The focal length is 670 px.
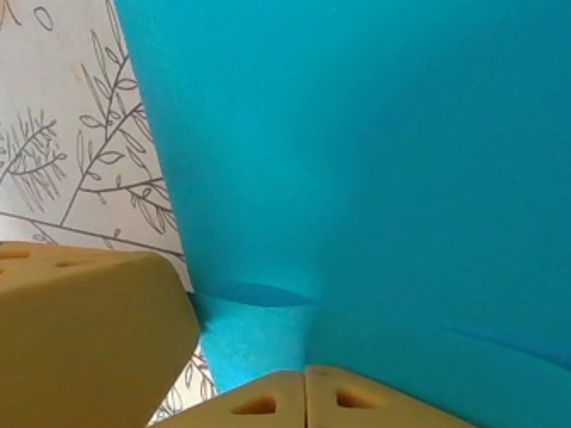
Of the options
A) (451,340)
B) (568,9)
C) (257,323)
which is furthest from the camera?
(257,323)

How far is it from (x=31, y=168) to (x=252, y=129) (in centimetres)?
7.5

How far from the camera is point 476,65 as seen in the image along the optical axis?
5.9 centimetres

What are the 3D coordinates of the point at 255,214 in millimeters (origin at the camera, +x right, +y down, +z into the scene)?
(-4, 0, 91)

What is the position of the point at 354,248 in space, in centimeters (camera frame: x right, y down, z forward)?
(0.8, 0.4, 7.9)

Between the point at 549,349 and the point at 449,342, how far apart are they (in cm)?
1.2

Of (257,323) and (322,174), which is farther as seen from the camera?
(257,323)

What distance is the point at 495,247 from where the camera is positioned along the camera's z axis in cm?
6.4

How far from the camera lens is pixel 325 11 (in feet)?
0.227

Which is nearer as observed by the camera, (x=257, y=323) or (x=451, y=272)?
(x=451, y=272)

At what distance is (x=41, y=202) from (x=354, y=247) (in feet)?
0.290

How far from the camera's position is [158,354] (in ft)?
0.314

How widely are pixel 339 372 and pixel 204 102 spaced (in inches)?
1.58

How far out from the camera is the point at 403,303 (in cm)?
7.6

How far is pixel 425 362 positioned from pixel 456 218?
0.064ft

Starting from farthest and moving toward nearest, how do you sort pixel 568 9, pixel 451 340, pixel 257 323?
1. pixel 257 323
2. pixel 451 340
3. pixel 568 9

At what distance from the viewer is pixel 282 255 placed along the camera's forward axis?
0.089 m

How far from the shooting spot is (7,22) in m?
0.127

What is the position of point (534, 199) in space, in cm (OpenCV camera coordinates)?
(2.2, -0.1, 5.9)

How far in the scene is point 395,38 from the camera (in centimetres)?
6.4

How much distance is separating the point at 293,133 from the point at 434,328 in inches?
1.09

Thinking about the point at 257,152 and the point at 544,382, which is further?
the point at 257,152

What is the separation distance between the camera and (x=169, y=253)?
11.3 centimetres
